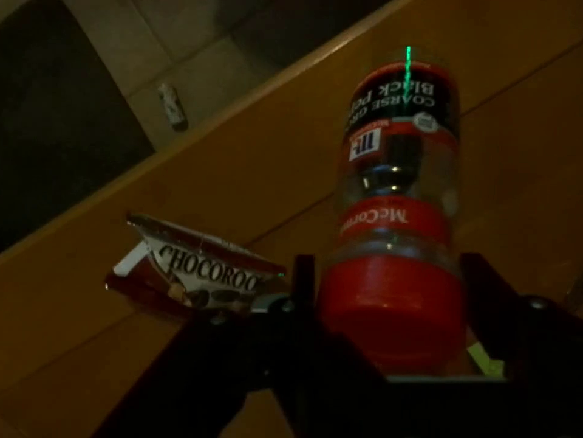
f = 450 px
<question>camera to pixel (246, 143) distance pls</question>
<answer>About 303 mm.</answer>
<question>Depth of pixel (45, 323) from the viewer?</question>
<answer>About 350 mm.</answer>
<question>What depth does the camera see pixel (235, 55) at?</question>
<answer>About 1083 mm.</answer>
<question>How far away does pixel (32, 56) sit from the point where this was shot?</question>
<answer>About 1072 mm.</answer>
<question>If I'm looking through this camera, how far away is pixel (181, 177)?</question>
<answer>About 311 mm.</answer>
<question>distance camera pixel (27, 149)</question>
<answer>About 1133 mm.</answer>
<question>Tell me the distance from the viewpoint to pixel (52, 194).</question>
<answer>About 1167 mm.</answer>
